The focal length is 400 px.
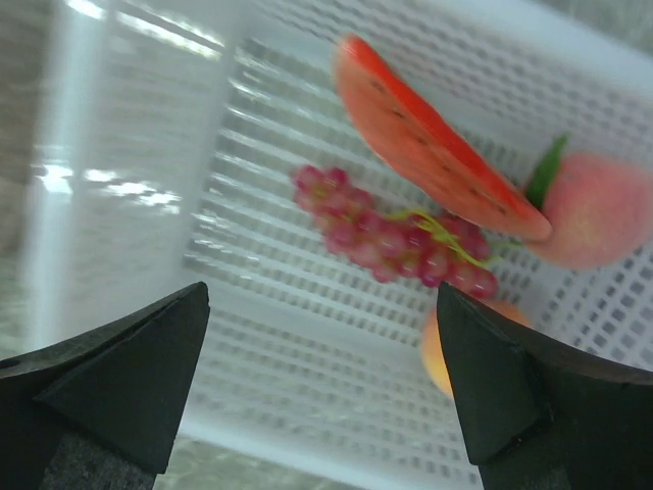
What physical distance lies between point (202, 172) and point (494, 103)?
195 millimetres

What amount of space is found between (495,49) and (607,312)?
19.0 centimetres

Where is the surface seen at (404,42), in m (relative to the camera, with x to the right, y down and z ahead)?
(0.037, -0.105, 0.209)

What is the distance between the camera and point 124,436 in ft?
0.301

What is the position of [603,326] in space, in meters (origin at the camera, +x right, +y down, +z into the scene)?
(0.178, 0.055, 0.263)

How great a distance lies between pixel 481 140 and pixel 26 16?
30.5 cm

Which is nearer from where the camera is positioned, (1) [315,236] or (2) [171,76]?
(2) [171,76]

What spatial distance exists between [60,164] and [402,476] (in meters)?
0.256

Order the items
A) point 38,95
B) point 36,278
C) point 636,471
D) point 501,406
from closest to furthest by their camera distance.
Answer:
point 636,471, point 501,406, point 36,278, point 38,95

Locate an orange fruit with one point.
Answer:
(437, 350)

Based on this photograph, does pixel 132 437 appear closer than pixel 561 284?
Yes

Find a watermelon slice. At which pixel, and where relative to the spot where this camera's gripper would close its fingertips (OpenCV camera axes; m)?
(429, 144), offset (0.057, -0.072, 0.070)

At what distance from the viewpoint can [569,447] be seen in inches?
2.56

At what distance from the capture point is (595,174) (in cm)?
21.8

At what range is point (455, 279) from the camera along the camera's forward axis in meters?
0.246

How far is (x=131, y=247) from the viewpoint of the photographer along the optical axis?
243 mm

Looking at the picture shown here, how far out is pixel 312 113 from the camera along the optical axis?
26.7cm

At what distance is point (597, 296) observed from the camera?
27.1cm

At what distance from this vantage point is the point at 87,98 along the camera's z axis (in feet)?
0.560
